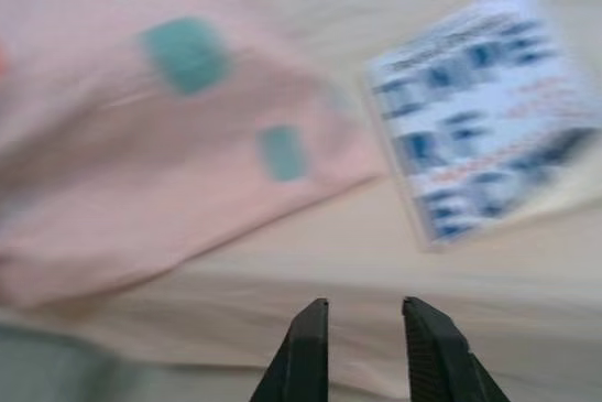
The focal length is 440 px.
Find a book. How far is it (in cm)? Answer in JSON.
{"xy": [491, 110], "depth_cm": 35.5}
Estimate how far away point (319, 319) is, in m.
0.10
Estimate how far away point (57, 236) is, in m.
0.38
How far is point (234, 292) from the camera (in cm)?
38.2
